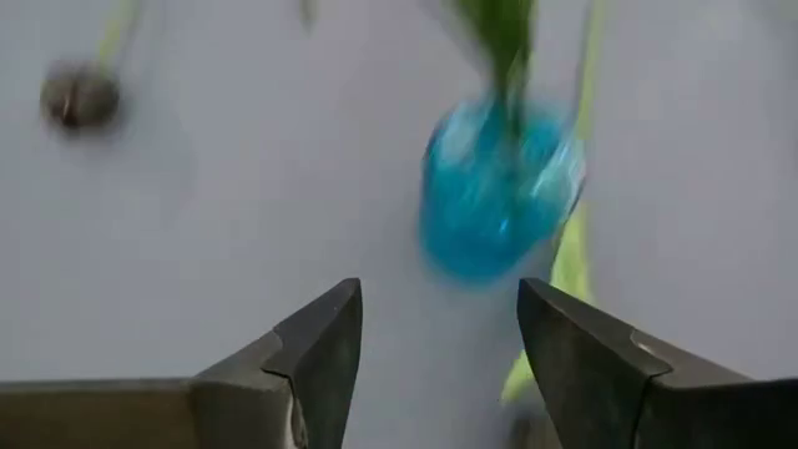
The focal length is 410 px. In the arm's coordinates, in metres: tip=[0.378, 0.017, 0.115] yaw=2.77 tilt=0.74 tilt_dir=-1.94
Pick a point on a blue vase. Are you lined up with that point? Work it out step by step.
Blue vase: at (500, 187)
Where the gripper would land, going straight down: (423, 347)
Offset right in the image ~ 0.027 m
Offset up in the image ~ 0.048 m
Image right, in the arm's axes = (cos(yaw), sin(yaw)) = (cos(2.77), sin(2.77)) = (-0.932, 0.363)
Image up, in the arm's axes = (-sin(yaw), cos(yaw)) = (-0.363, -0.932)
Move = offset right * image right + offset up * image up = 0.027 * (-0.932, 0.363) + 0.048 * (-0.363, -0.932) = (-0.043, -0.035) m
Target = tip + move = (0.378, 0.017) + (-0.043, -0.035) = (0.335, -0.018) m
Distance to move = sqrt((-0.043)**2 + (-0.035)**2) = 0.055 m
Lined up (within 0.02 m)? 0.055 >= 0.02, so no
